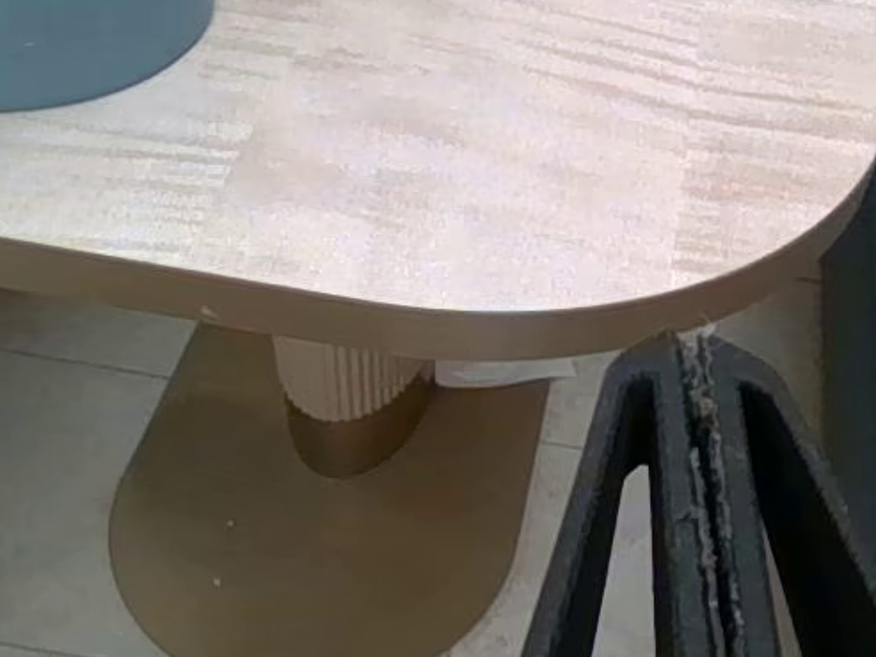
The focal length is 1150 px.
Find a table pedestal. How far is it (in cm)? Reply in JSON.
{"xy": [313, 576], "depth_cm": 107.9}
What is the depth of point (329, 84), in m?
0.369
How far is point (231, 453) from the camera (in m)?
1.157
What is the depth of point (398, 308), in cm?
30.9
